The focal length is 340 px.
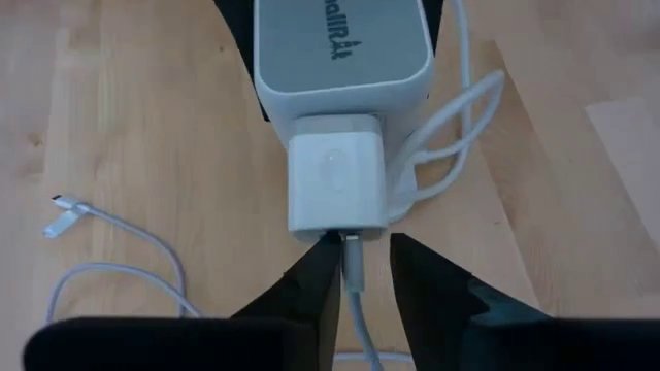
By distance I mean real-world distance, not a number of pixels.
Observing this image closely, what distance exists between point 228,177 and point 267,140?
4.3cm

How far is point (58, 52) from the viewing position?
0.311 meters

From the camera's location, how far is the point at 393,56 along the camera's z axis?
0.100m

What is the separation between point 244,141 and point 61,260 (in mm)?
161

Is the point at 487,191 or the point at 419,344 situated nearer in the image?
the point at 419,344

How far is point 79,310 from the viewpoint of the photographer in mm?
233

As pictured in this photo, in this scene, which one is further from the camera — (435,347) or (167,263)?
(167,263)

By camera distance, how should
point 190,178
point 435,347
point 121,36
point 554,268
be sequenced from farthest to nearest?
point 121,36 → point 190,178 → point 554,268 → point 435,347

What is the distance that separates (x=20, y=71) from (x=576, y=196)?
0.483 metres

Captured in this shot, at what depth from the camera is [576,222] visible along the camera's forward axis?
0.234 m

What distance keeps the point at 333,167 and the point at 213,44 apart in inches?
10.33

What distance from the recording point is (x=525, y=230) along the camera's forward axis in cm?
23.4

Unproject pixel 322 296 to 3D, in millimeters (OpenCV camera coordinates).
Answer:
(-2, 21, 65)

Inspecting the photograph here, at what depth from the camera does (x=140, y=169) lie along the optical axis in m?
0.266

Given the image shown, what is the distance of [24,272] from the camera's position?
0.801 ft

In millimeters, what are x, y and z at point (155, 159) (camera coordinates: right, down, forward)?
(-143, -24, 269)

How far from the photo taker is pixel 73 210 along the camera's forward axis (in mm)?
255

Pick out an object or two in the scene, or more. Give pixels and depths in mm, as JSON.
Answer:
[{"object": "small white charger block", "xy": [338, 186], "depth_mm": 99}, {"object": "USB", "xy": [151, 275], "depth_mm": 225}, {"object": "plug", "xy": [355, 270], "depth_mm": 102}]
